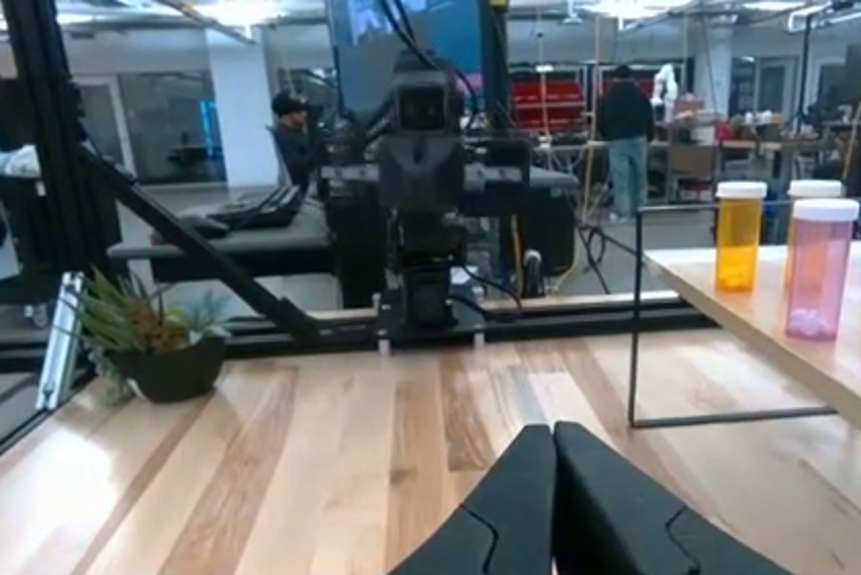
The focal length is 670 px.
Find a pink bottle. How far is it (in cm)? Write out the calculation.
Location: (823, 215)
Edges: (818, 339), (826, 200)
Apparent span = √((826 - 818)² + (339 - 200)²) = 139 px
Physical span ≈ 6.3 cm
Distance = focal length · physical span / apparent span = 670 · 6.3 / 139 = 30.4 cm
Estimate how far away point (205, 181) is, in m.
4.349
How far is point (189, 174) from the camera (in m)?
4.327
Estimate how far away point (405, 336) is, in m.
0.745
